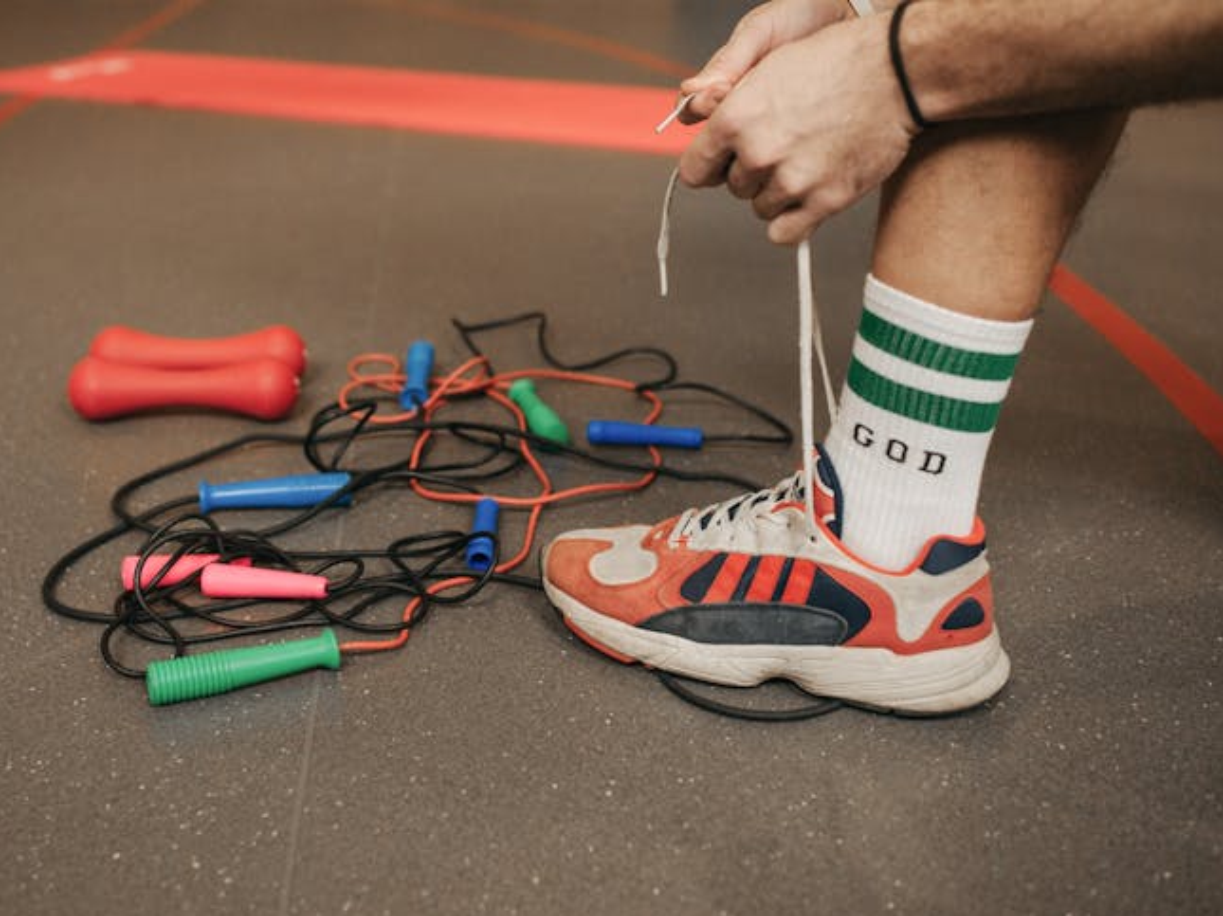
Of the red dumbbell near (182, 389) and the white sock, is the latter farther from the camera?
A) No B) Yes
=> A) No
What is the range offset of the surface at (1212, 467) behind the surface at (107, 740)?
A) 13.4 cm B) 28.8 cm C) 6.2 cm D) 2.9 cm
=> B) 28.8 cm
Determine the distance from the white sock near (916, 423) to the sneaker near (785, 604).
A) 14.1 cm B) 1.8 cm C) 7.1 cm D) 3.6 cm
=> A) 14.1 cm
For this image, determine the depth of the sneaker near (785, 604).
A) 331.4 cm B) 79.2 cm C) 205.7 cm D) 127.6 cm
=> B) 79.2 cm
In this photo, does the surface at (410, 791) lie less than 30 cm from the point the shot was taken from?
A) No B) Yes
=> A) No
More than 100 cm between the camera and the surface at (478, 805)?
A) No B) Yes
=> A) No
